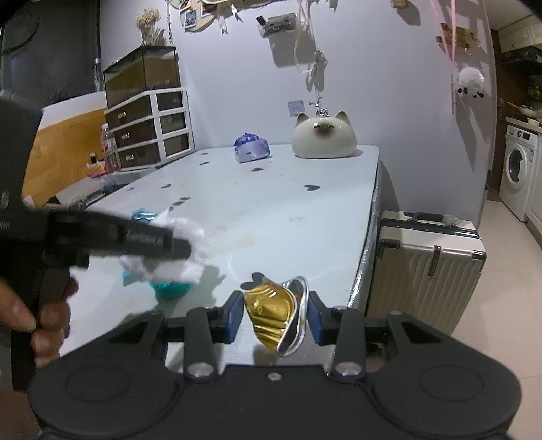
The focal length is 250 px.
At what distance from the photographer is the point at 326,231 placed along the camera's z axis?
31.0 centimetres

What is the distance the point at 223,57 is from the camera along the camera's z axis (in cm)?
75.5

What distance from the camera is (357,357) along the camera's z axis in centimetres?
6.2

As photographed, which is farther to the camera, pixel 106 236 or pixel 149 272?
pixel 149 272

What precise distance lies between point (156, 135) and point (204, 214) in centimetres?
60.5

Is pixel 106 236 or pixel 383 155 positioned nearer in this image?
pixel 106 236

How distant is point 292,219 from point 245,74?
0.705 meters

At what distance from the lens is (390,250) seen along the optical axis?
640 millimetres

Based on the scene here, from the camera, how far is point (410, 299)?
27.05 inches

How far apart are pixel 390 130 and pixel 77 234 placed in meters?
0.810

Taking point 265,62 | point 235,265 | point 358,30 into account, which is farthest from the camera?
point 265,62

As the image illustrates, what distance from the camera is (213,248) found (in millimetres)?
306

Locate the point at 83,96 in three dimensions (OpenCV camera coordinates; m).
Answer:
(-0.999, -0.716, 0.863)

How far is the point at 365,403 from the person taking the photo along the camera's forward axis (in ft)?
0.141

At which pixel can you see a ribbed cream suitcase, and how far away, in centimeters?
(429, 267), 61.2 centimeters

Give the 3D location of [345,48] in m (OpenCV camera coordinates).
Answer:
(0.212, -0.575, 0.600)

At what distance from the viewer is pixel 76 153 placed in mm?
907

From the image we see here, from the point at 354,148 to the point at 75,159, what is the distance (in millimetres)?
1245
